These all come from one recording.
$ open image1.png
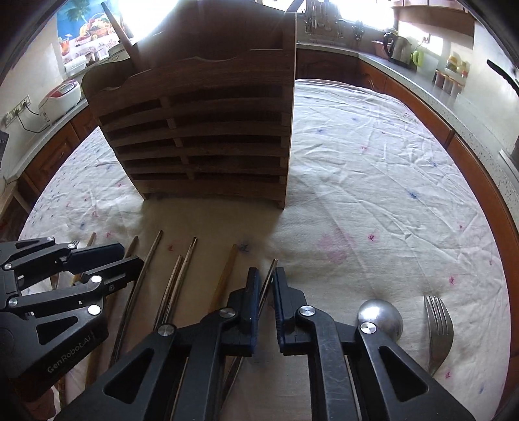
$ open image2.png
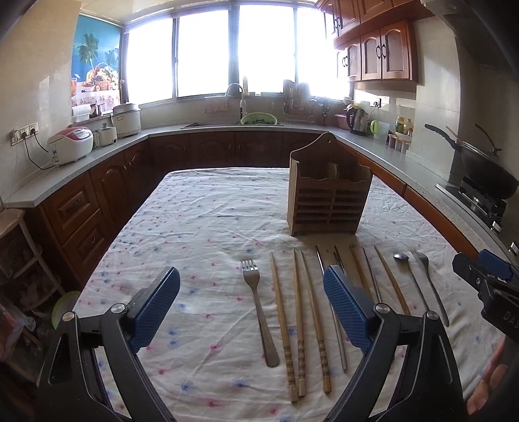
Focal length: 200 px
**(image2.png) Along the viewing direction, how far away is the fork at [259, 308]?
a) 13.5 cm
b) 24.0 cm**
b) 24.0 cm

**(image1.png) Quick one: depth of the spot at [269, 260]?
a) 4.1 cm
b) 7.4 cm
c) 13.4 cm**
c) 13.4 cm

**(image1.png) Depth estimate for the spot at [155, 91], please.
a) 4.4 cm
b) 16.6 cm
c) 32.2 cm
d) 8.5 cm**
d) 8.5 cm

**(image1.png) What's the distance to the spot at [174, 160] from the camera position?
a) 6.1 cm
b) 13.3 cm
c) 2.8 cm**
b) 13.3 cm

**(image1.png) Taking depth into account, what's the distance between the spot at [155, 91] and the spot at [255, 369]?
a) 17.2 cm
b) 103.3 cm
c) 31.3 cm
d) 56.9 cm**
a) 17.2 cm

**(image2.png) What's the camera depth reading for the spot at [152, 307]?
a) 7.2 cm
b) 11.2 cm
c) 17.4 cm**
a) 7.2 cm

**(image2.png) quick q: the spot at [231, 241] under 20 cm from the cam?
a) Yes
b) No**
b) No

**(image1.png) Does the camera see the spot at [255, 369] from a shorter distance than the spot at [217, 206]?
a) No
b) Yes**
b) Yes

